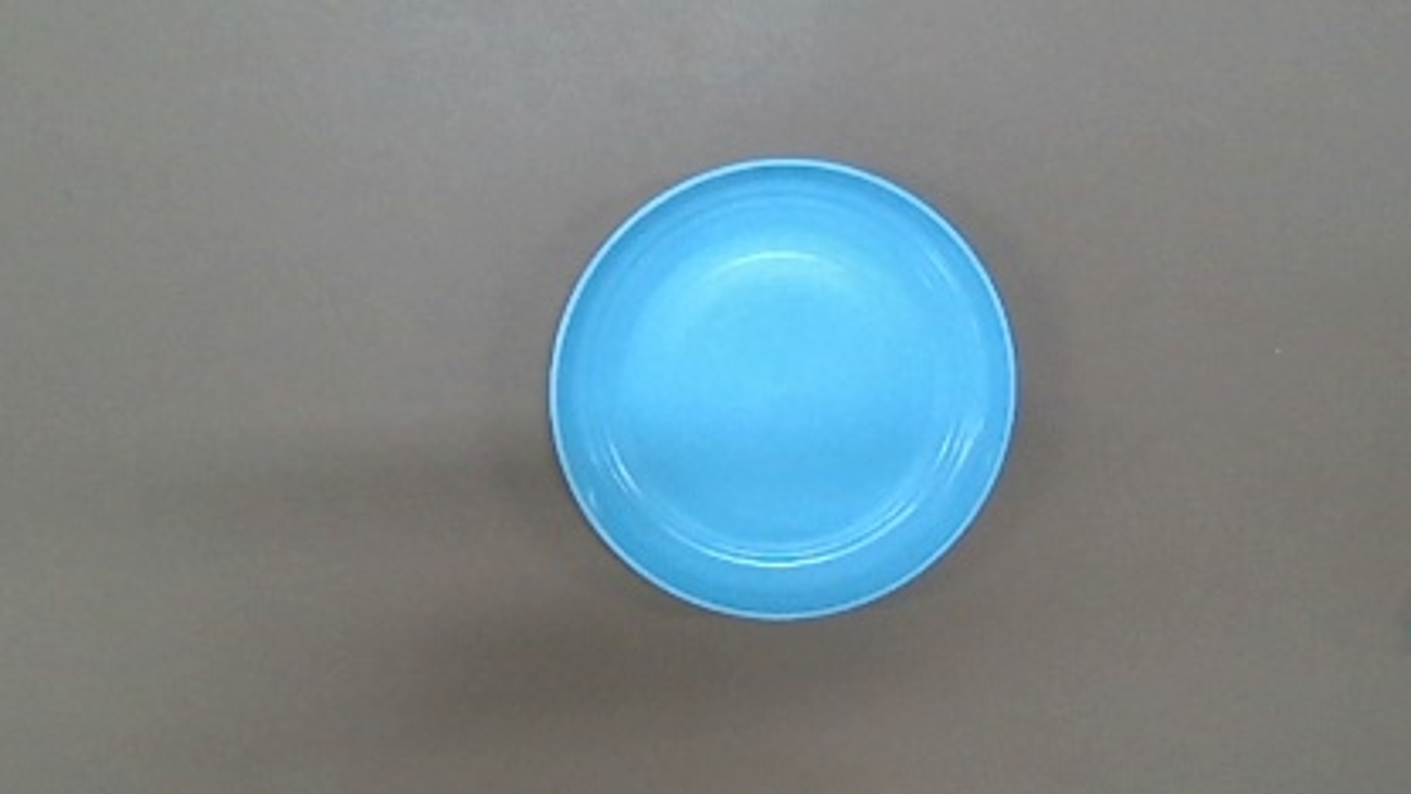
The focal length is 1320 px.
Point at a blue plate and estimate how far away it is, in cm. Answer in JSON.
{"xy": [785, 347], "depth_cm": 57.1}
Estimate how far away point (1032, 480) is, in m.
0.595
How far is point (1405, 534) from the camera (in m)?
0.610
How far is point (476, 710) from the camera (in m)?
0.600
